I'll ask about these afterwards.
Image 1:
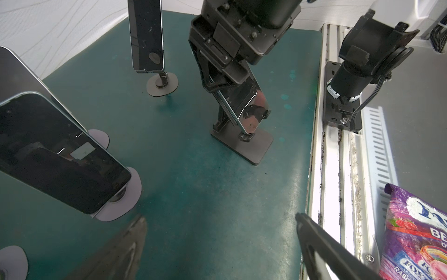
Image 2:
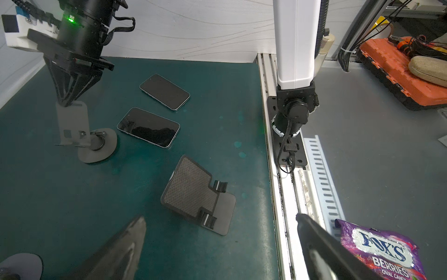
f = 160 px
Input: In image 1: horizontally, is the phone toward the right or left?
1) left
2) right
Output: 1
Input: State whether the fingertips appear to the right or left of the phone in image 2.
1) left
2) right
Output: 2
